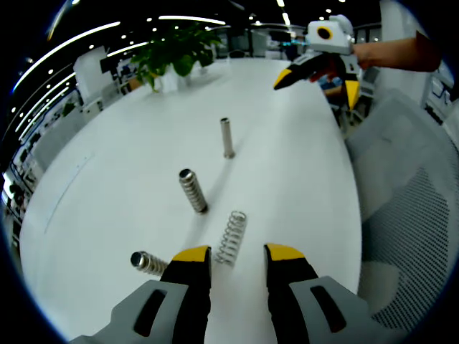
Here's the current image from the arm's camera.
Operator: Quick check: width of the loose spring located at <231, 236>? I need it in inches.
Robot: roughly 0.8 inches
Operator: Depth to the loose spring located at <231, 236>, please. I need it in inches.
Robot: roughly 5.5 inches
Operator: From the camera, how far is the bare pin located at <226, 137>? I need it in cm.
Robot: roughly 19.0 centimetres
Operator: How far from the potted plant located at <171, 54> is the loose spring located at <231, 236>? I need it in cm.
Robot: roughly 56.9 centimetres
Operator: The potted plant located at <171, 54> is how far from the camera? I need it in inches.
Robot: roughly 14.4 inches
